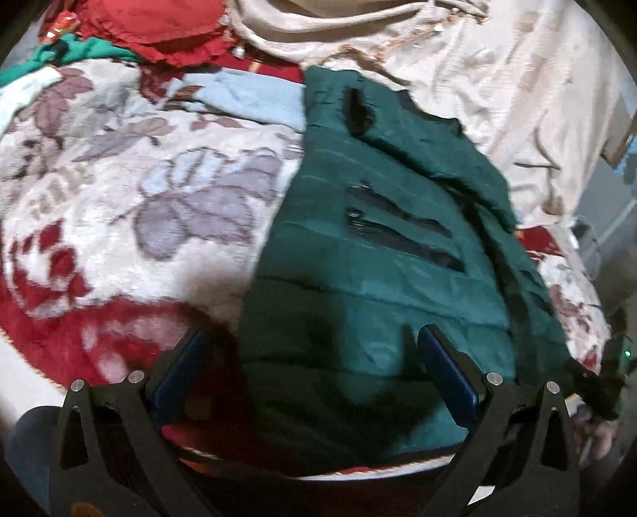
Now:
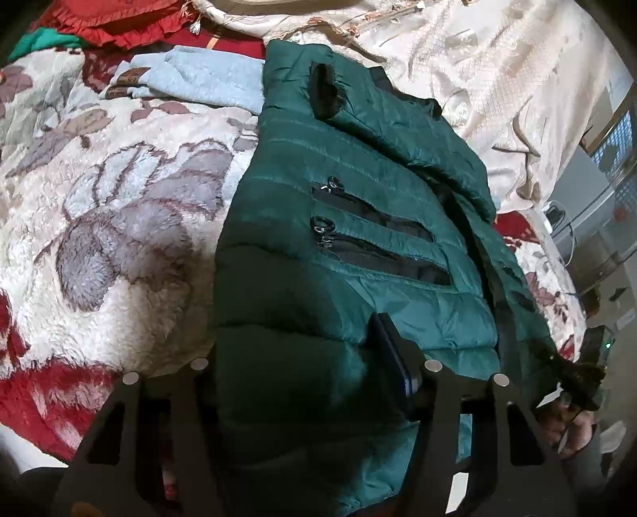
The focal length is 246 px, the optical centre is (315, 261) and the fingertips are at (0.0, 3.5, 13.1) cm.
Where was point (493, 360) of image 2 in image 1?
[505, 341]
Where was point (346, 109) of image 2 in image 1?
[376, 128]
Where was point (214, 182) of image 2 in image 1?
[270, 178]
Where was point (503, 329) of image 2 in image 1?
[517, 320]
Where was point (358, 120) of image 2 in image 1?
[385, 137]
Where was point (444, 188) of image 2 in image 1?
[467, 199]
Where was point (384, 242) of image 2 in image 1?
[406, 232]
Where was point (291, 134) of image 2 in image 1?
[330, 147]
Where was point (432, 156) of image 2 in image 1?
[454, 170]
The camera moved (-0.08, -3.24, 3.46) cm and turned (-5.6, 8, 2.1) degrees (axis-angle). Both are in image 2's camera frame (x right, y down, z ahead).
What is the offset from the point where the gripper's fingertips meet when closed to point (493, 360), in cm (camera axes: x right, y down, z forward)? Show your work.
Same point in image 1: (505, 341)
Lens distortion: too large to triangulate
Depth ≈ 14.0 cm
Right of the camera ≈ 13.6 cm
Down from the camera ≈ 7.6 cm
Offset = (right, down, depth) − fingertips = (13.6, 7.6, 14.0) − (0.0, 3.5, 13.1) = (13.6, 4.1, 0.9) cm
If I closed now, would that point be between the fingertips? no
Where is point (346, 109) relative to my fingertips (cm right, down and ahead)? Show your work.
Same point in image 1: (376, 128)
Lens distortion: too large to triangulate
Depth ≈ 21.0 cm
Right of the camera ≈ 3.1 cm
Down from the camera ≈ -15.1 cm
Offset = (right, down, depth) − fingertips = (3.1, -15.1, 21.0) − (0.0, 3.5, 13.1) = (3.1, -18.6, 7.9) cm
If I closed now, would that point be between the fingertips? no
